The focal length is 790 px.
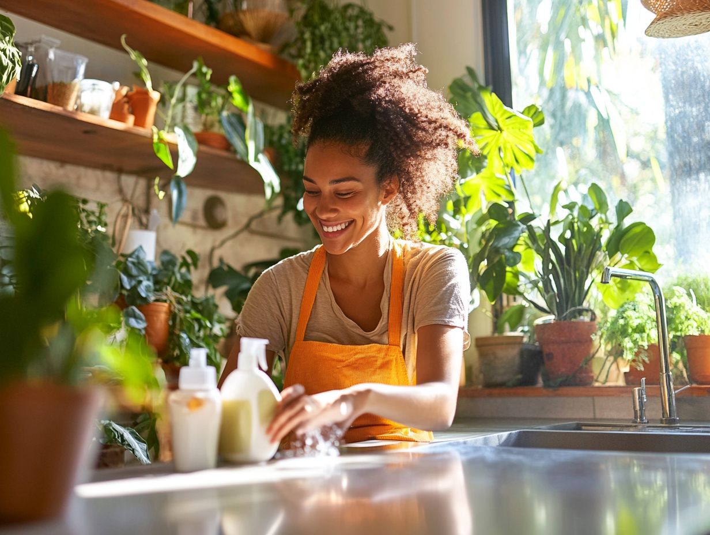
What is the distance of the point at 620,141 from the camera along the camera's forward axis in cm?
282

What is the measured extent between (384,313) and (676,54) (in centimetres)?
164

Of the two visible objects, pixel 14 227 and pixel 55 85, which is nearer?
pixel 14 227

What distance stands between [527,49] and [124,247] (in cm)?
172

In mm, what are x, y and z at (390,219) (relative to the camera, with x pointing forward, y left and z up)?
(2033, -92, 124)

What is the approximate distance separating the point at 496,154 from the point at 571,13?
2.23 feet

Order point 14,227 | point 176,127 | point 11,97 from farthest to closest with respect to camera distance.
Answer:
point 176,127 > point 11,97 > point 14,227

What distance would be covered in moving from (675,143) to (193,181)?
183cm

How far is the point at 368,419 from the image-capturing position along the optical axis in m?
1.58

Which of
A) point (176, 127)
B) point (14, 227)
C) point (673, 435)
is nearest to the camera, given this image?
point (14, 227)

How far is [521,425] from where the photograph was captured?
7.57ft

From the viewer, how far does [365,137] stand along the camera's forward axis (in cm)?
177

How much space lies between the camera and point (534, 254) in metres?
2.76

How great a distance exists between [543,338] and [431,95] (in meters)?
1.06

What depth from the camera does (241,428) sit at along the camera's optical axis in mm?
1041

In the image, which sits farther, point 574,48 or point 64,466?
point 574,48

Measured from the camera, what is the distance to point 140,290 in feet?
8.32

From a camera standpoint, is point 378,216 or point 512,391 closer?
point 378,216

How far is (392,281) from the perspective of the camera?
5.75 ft

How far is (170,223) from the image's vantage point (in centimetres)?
313

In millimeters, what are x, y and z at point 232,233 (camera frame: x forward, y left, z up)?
(3400, 529, 146)

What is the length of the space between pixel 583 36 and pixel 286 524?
2.67m

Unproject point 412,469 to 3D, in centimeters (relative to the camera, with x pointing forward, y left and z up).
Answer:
(102, -8, -26)
